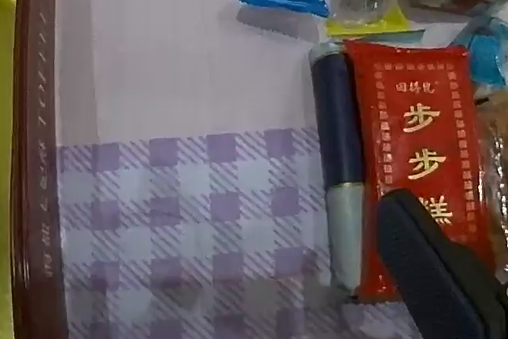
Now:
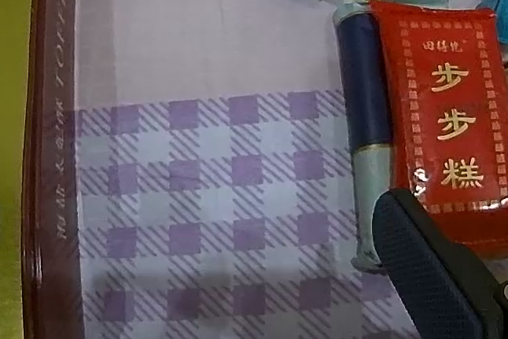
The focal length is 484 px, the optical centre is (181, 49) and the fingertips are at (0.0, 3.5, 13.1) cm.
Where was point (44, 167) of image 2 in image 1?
[29, 202]
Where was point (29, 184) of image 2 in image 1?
[16, 216]
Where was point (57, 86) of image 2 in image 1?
[40, 125]
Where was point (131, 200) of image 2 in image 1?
[114, 236]
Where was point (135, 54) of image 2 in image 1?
[116, 92]
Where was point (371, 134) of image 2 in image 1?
[344, 172]
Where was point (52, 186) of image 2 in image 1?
[37, 224]
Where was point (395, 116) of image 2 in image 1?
[368, 156]
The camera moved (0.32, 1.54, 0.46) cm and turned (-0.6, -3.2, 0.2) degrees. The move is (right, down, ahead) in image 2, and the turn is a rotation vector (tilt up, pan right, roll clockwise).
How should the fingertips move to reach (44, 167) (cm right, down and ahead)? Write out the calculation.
Same point in image 1: (29, 202)
Lens distortion: too large to triangulate
Estimated depth ≈ 16.0 cm
Right of the camera ≈ -4.8 cm
Down from the camera ≈ 4.1 cm
From the fingertips = (right, down, depth) − fingertips = (-4.8, 4.1, 16.0) − (0.0, 3.5, 13.1) = (-4.8, 0.6, 2.9) cm
Between the fingers? no
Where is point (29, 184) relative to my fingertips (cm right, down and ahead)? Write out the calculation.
Same point in image 1: (16, 216)
Lens distortion: too large to triangulate
Estimated depth ≈ 14.7 cm
Right of the camera ≈ -4.9 cm
Down from the camera ≈ 4.4 cm
From the fingertips = (right, down, depth) − fingertips = (-4.9, 4.4, 14.7) − (0.0, 3.5, 13.1) = (-4.9, 0.9, 1.6) cm
Between the fingers? maybe
